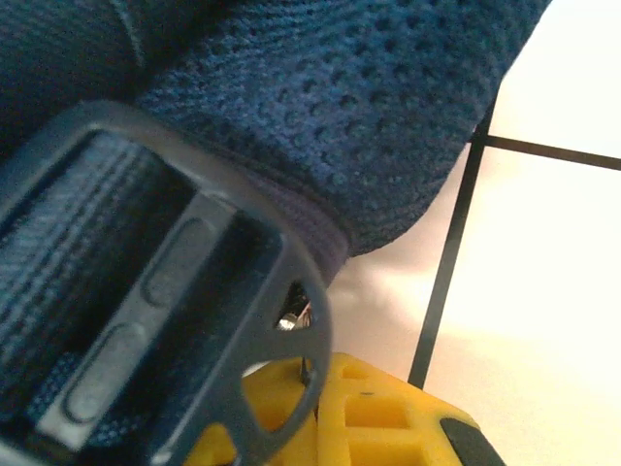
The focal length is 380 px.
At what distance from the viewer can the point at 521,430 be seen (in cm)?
8.7

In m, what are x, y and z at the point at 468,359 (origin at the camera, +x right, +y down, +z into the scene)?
(0.039, 0.030, 0.095)

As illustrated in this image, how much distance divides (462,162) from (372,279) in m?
0.04

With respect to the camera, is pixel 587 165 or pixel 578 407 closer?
pixel 578 407

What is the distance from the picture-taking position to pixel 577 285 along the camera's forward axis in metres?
0.10

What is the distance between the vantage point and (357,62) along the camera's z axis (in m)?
0.06

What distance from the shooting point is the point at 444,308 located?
3.94 inches

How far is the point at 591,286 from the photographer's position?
9.6 centimetres

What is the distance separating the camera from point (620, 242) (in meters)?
0.10

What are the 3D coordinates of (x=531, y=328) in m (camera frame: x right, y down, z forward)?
(0.055, 0.023, 0.095)

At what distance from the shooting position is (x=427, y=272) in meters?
0.10

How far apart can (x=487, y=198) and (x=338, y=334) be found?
2.25 inches

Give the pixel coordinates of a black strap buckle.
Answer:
(164, 290)

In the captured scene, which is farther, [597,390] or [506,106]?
[506,106]

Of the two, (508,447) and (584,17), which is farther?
(584,17)

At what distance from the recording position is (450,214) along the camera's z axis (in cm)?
10.9

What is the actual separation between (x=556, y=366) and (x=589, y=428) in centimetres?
1.4

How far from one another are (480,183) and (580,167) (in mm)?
28
